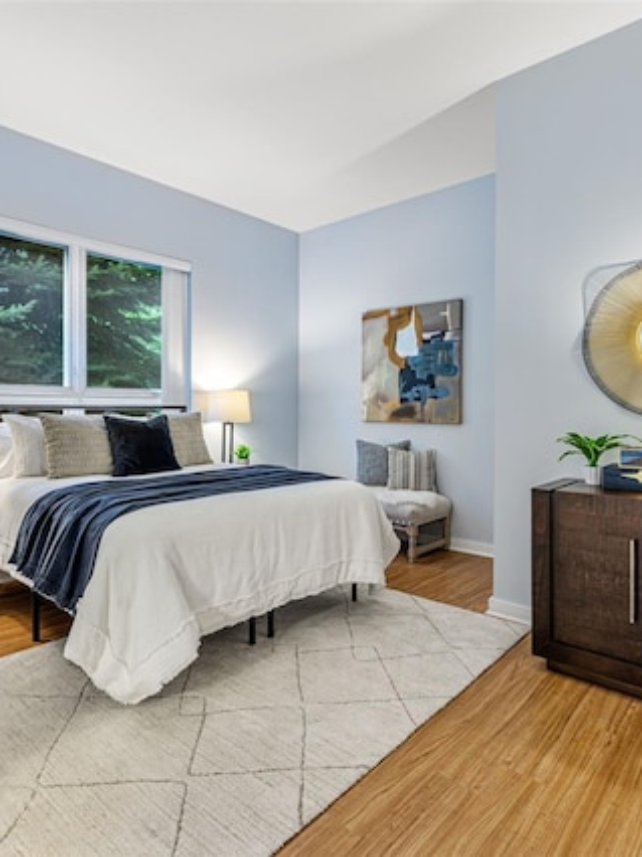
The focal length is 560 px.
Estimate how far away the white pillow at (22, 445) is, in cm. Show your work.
Opposite edges: (21, 415), (30, 477)
True span ~ 38.4 cm
Span in pixels = sqrt((30 - 21)**2 + (477 - 415)**2) = 63 px
Distance = focal length * true span / span in pixels = 560 * 38.4 / 63 = 341.3 cm
